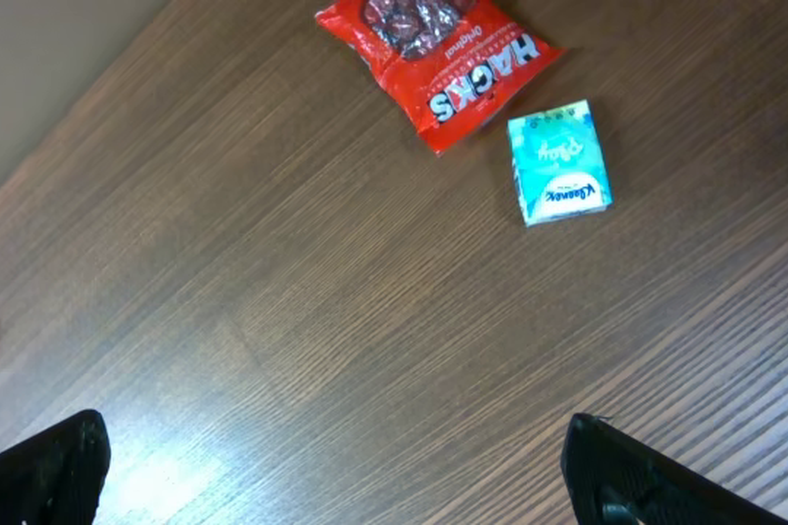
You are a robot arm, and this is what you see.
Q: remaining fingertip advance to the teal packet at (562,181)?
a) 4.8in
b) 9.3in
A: b
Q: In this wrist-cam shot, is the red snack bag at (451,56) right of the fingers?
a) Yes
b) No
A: a
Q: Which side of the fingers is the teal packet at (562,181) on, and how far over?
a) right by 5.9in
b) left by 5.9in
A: a
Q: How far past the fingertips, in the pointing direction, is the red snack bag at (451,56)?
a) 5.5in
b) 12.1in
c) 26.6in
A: b
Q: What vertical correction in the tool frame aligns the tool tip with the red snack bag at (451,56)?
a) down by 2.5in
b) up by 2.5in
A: b
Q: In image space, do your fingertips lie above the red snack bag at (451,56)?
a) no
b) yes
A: a
